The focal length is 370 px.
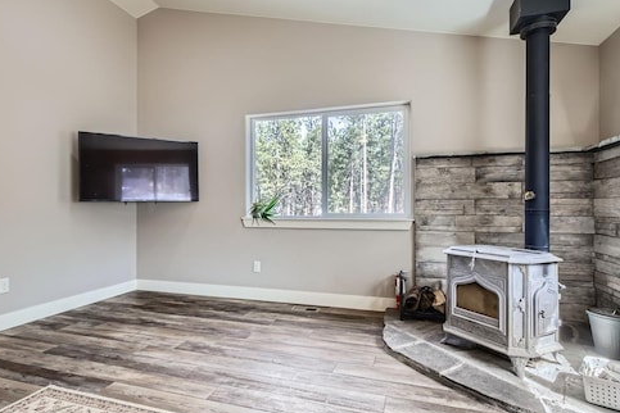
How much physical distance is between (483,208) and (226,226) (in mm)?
2729

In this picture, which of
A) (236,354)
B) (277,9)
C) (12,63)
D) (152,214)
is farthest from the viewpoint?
(152,214)

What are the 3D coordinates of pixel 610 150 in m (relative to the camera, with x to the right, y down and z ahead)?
(2.36, -0.44, 3.02)

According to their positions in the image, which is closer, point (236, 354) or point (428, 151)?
point (236, 354)

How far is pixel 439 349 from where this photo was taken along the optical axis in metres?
2.66

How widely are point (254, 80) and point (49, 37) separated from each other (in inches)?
81.7

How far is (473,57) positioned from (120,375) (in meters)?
3.98

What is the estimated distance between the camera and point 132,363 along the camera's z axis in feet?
8.10

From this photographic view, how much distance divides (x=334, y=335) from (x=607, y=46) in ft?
11.2

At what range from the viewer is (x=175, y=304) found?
3.93 meters

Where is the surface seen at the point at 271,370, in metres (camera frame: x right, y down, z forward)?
(-0.26, 1.10, 2.43)

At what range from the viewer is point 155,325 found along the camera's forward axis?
3.26m

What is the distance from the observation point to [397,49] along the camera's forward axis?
12.3 ft

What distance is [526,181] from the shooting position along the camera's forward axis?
2872 mm

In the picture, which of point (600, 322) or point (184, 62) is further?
point (184, 62)

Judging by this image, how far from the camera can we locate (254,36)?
13.7 ft

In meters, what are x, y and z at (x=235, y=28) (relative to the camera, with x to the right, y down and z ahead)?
(-0.87, -2.06, 4.22)

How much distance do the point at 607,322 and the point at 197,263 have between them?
385cm

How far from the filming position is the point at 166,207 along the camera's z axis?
14.7 feet

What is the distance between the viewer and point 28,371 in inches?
90.9

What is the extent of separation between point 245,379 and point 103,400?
0.81 m

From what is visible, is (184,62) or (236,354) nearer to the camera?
(236,354)

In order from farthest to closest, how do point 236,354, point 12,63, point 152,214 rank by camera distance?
point 152,214, point 12,63, point 236,354
